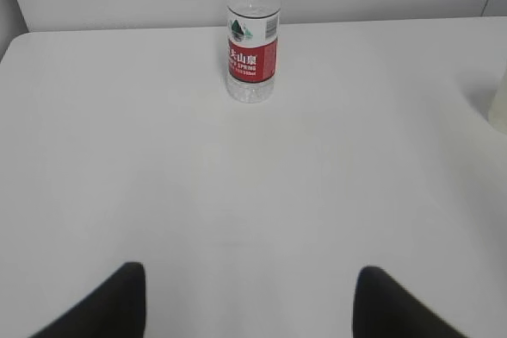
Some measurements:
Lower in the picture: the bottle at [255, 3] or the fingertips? the fingertips
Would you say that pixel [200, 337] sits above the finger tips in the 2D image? no
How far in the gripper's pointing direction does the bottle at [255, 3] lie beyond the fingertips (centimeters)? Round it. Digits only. 40
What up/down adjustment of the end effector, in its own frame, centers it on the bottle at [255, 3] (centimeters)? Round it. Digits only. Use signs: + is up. 8
